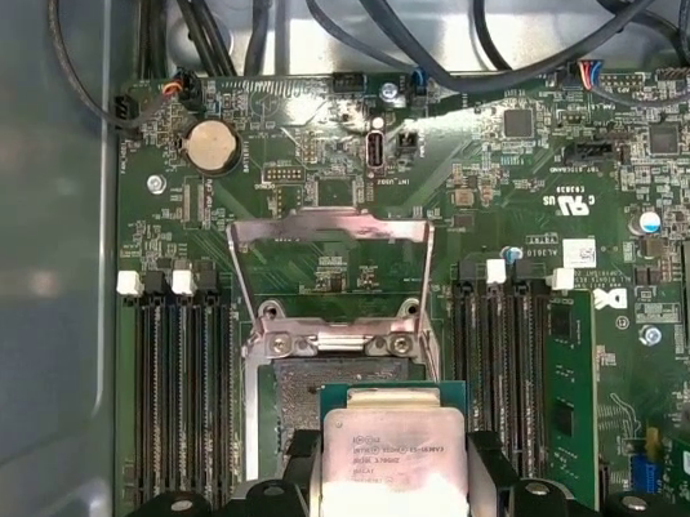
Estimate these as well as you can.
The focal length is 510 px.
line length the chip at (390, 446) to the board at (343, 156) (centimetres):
11.1
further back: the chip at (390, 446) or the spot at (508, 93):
spot at (508, 93)
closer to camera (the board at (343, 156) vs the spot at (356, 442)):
spot at (356, 442)
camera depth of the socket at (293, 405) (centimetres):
19.7
